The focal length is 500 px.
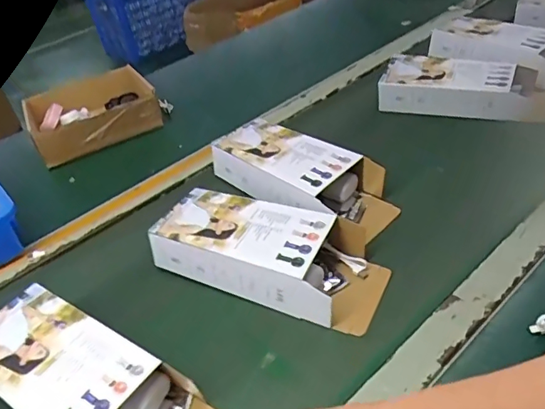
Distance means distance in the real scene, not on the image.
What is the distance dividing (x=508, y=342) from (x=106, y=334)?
36.6cm

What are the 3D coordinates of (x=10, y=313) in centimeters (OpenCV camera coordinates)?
(-26.0, 10.8, 49.6)

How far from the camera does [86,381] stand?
42.4cm

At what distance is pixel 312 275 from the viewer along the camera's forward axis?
528mm

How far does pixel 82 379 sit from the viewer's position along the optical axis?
1.398ft

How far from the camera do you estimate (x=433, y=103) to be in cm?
75.5

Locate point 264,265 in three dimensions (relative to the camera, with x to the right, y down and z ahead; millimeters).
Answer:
(-9, 62, 506)

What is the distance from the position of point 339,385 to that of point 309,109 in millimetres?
491

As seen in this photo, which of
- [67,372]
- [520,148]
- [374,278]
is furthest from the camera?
[520,148]

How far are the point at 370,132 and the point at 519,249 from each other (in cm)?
36.3

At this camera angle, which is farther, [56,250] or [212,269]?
[56,250]

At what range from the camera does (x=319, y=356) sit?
48.9 cm

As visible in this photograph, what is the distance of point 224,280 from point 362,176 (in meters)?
0.225

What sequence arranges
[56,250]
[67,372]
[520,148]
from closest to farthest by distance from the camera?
[67,372] < [56,250] < [520,148]

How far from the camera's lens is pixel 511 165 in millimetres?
781

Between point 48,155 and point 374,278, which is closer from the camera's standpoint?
point 374,278

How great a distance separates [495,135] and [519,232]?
0.264m

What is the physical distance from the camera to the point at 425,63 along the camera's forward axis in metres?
0.788

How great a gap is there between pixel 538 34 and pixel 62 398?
871 millimetres

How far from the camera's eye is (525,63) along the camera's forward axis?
78.6 cm

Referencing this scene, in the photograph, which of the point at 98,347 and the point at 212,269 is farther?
the point at 212,269

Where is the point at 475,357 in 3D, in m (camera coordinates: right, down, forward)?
(0.181, 0.136, 0.445)

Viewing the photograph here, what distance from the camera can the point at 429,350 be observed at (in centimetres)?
45.4
